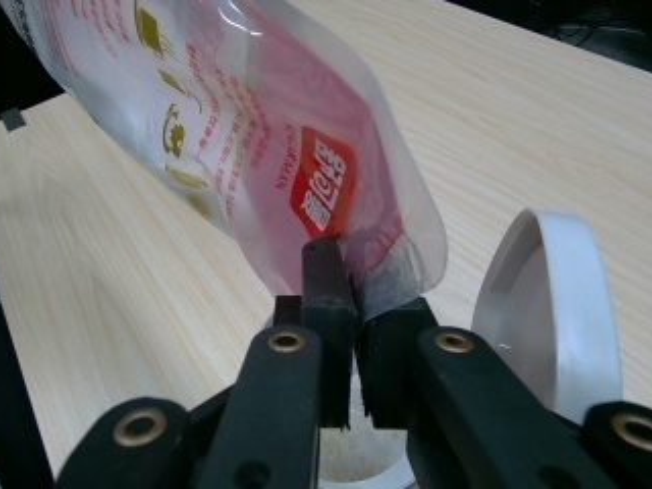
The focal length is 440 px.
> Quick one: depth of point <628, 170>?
The estimated depth of point <628, 170> from the camera is 36.7 centimeters.
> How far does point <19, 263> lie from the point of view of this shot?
Measured from the camera, point <19, 263> is 35.5 centimeters away.
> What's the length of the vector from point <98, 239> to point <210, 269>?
From point <98, 239> to point <210, 269> it is 11.1 centimeters.
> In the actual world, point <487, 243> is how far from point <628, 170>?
The direct distance between point <487, 243> and point <628, 170> works out to 14.4 centimeters.
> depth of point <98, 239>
Point <98, 239> is at a depth of 36.5 centimeters.
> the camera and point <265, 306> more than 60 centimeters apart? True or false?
false
